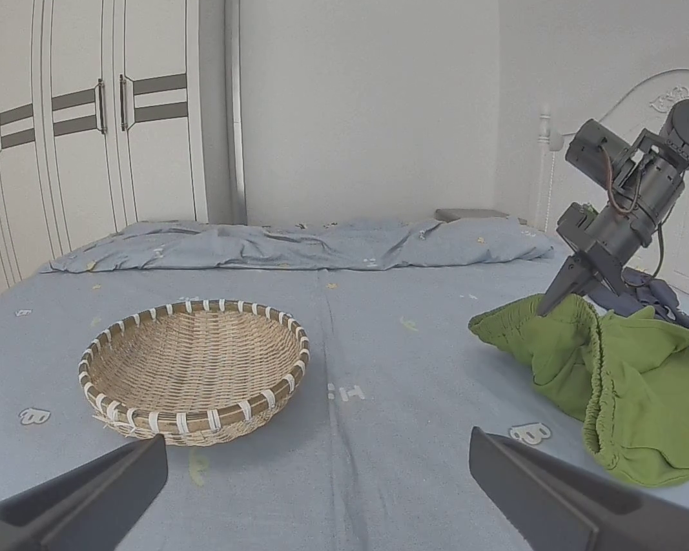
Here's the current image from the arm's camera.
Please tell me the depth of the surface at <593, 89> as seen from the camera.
roughly 1048 mm
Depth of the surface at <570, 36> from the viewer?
roughly 1099 mm
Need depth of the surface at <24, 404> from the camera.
roughly 322 mm
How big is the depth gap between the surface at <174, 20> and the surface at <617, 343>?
roughly 637 mm
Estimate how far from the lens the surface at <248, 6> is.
roughly 1489 mm
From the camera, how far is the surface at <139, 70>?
roughly 1107 mm
